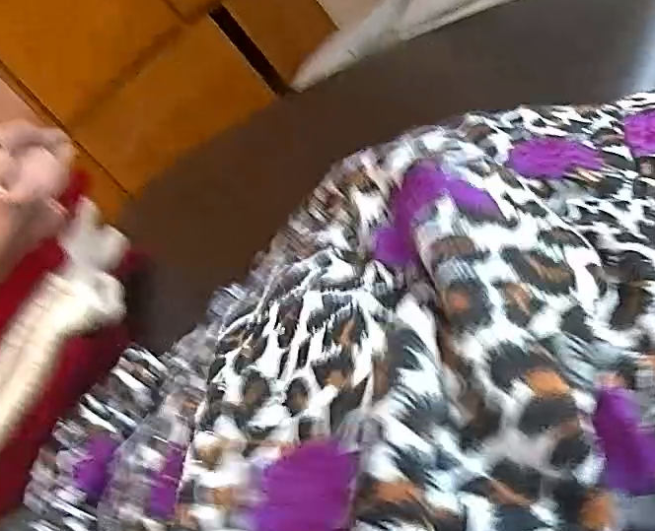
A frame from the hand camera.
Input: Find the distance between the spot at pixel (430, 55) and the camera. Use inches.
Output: Maybe 17.2 inches.
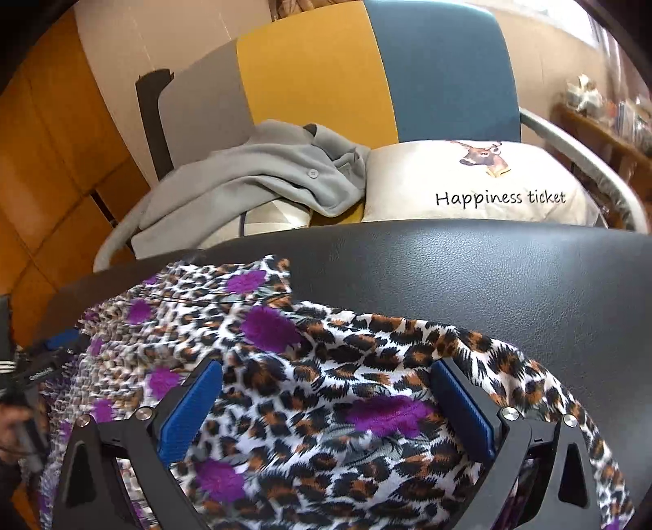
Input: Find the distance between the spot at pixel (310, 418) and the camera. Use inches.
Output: Maybe 4.3 inches.
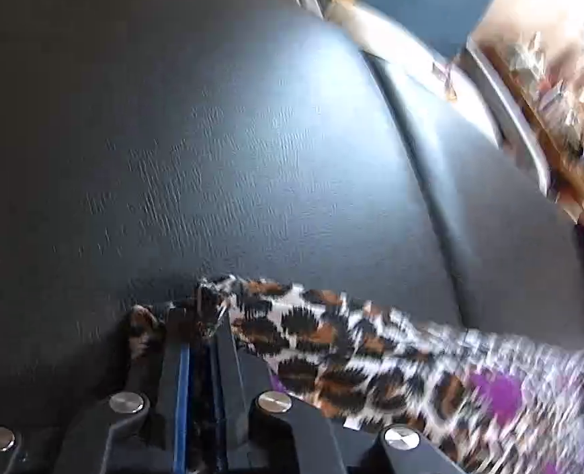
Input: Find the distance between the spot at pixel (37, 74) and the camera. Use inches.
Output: Maybe 5.2 inches.
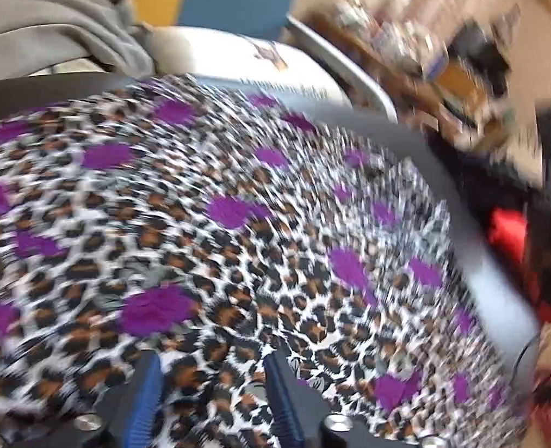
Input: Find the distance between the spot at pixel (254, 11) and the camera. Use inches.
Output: Maybe 32.5 inches.
